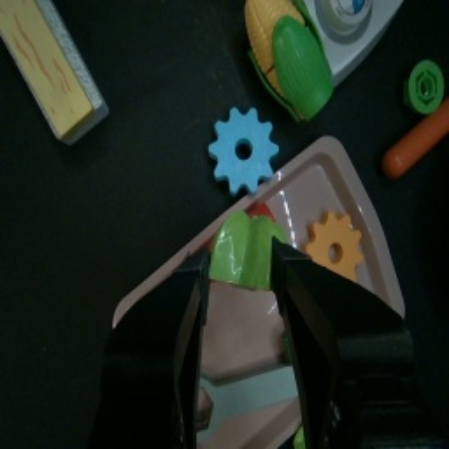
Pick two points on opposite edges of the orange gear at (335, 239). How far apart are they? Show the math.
Physical size ~ 4.4 cm
Edges: (308, 226), (361, 253)
Apparent size = sqrt((361 - 308)**2 + (253 - 226)**2) = 59 px
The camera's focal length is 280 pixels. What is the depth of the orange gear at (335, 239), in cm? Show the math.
Depth = focal length * physical size / apparent size = 280 * 4.4 / 59 = 20.9 cm
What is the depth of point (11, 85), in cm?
18.4
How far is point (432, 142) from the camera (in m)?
0.21
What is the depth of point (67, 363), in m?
0.19
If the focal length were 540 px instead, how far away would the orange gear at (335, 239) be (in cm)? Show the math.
Depth = focal length * physical size / apparent size = 540 * 4.4 / 59 = 40.3 cm
